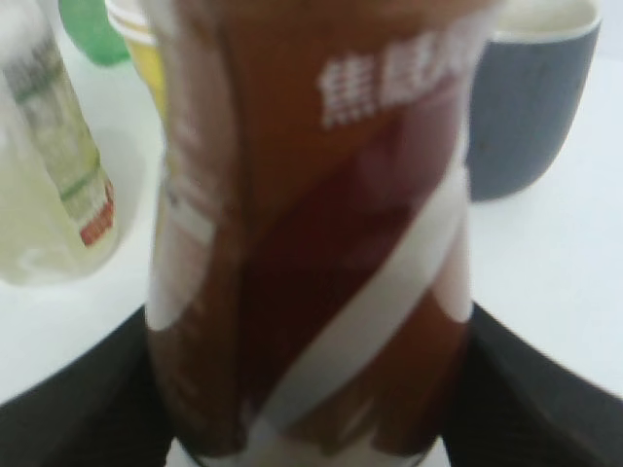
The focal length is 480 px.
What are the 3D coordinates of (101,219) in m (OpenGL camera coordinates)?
(-0.079, -0.001, -0.180)

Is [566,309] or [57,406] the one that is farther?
[566,309]

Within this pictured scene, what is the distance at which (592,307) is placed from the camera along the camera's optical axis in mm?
182

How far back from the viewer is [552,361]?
3.24 inches

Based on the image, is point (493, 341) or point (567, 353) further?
point (567, 353)

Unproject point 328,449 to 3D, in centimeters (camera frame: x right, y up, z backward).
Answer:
(0.2, -3.3, -6.8)

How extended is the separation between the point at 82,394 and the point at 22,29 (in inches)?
4.24

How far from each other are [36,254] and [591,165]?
0.248 meters

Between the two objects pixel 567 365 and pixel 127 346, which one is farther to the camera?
pixel 567 365

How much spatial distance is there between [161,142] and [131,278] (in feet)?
0.285

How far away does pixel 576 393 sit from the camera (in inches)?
2.81

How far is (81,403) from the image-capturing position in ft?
0.230

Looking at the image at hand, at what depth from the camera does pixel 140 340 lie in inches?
3.51

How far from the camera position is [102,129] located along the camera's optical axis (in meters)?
0.256

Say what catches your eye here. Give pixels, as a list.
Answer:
- coffee bottle (311, 224)

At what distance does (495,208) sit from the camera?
21.8 cm

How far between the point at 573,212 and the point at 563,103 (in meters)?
0.056

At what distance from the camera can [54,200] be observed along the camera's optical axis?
0.520ft
